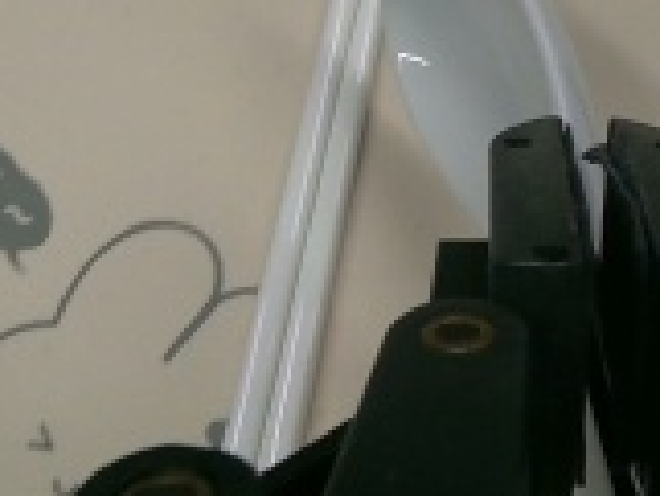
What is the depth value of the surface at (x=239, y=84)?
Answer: About 19 cm
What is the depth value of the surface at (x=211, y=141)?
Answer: About 19 cm
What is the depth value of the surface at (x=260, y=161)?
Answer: About 19 cm
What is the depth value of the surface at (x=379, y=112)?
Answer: About 19 cm
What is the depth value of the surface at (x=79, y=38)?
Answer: About 20 cm
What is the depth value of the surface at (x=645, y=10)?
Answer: About 18 cm
